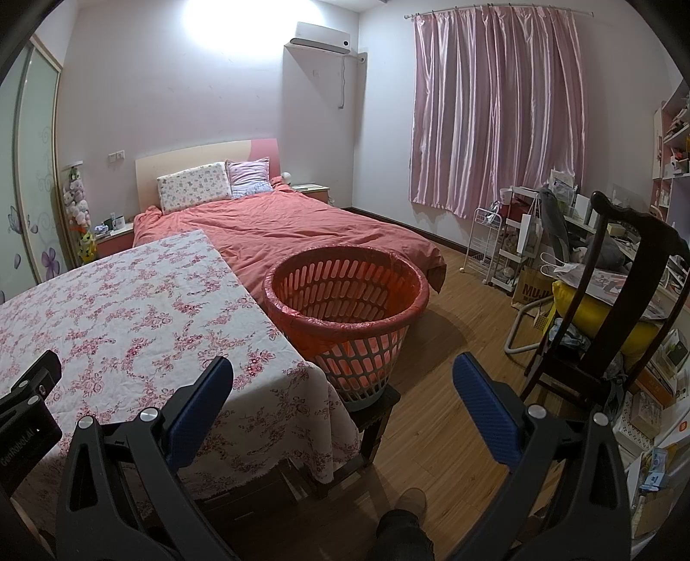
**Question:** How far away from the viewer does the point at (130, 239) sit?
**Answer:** 164.5 cm, roughly.

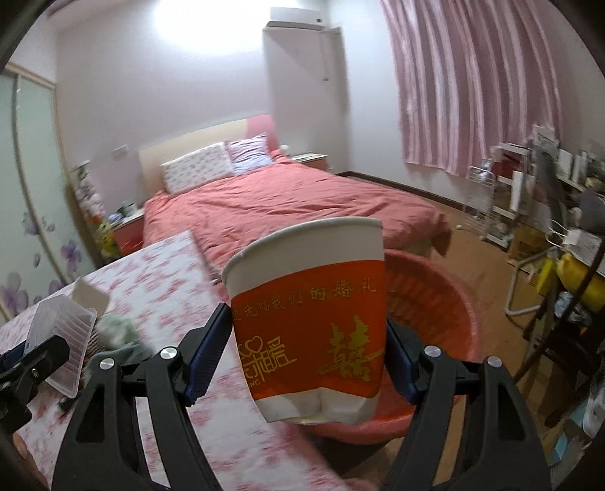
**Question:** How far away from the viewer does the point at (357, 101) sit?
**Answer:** 258.4 cm, roughly.

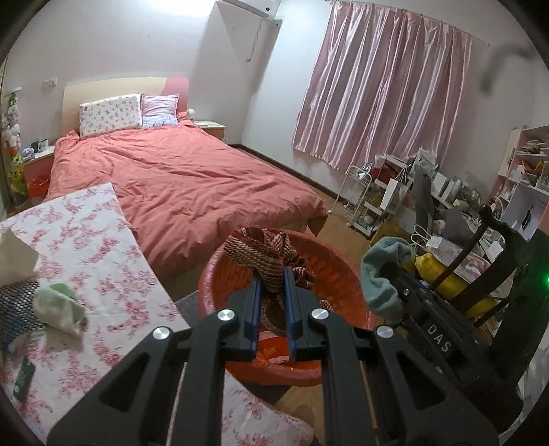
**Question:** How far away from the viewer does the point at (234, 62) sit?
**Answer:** 224.4 cm, roughly.

